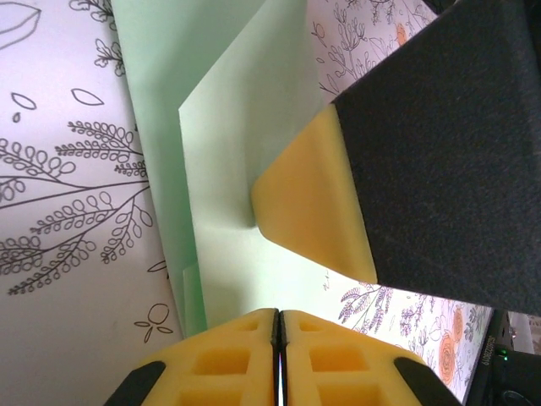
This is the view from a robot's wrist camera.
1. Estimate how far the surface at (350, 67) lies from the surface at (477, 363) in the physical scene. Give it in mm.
The 3D distance between the surface at (477, 363) and the surface at (350, 67) comes to 312 mm.
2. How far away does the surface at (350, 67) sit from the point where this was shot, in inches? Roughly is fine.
Measured from the camera, the surface at (350, 67) is 7 in away.
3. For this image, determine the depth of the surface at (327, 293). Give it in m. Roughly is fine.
The camera is separated from the surface at (327, 293) by 0.15 m.
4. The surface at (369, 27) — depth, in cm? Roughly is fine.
The depth of the surface at (369, 27) is 20 cm.
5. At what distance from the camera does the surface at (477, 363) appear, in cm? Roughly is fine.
The surface at (477, 363) is at a depth of 32 cm.
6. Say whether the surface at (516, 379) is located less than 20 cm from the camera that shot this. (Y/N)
N
